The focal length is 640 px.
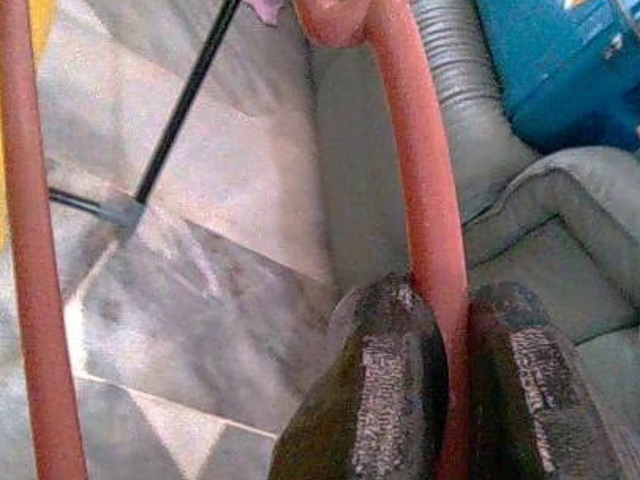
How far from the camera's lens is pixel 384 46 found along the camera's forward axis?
0.096 m

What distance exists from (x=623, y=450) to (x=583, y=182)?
26.77 inches

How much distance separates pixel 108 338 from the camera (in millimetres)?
830

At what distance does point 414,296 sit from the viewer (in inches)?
3.31

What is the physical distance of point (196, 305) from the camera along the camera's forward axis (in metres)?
0.933

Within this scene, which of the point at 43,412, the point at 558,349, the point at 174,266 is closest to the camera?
the point at 558,349

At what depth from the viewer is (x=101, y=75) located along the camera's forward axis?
3.538 ft

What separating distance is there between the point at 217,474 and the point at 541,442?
2.683 ft

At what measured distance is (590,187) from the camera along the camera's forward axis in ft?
2.221

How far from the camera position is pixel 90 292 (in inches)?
33.54

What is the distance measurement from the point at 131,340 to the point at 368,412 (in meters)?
0.831

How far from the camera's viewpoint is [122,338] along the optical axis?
0.841m

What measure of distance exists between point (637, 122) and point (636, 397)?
0.349 m

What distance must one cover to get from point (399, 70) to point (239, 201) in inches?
39.83

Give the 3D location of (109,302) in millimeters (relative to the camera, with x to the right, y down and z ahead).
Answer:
(-274, 83, 859)

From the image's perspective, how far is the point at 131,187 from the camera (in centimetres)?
98.7

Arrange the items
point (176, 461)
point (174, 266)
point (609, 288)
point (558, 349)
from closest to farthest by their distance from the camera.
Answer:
point (558, 349) → point (609, 288) → point (176, 461) → point (174, 266)

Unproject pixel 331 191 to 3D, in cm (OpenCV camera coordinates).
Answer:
(2.1, -8.2, 112.1)

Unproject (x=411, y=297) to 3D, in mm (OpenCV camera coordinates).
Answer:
(12, 8, 83)

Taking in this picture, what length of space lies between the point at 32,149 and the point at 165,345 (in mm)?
770

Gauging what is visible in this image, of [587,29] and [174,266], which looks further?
[174,266]

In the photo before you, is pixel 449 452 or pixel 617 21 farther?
pixel 617 21

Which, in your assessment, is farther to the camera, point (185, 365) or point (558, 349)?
point (185, 365)
